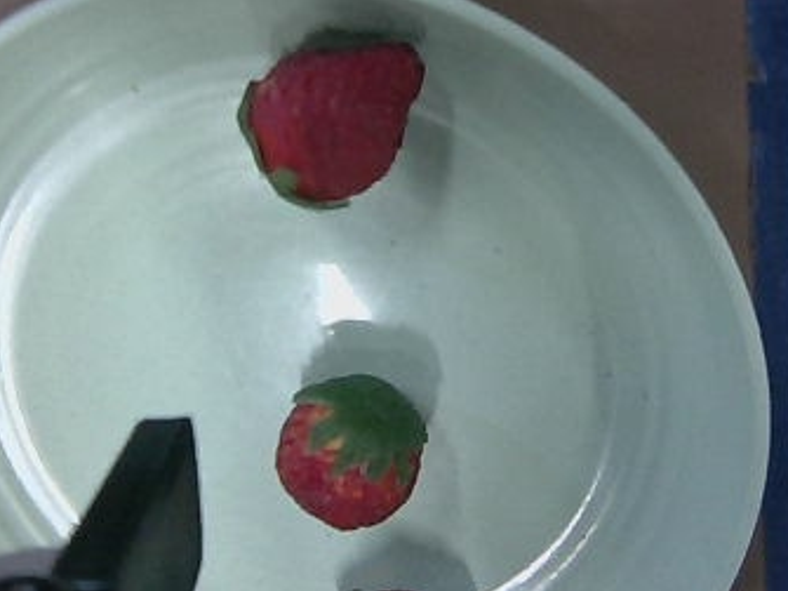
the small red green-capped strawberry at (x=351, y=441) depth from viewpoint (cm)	22.4
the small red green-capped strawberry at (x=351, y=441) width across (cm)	2.9
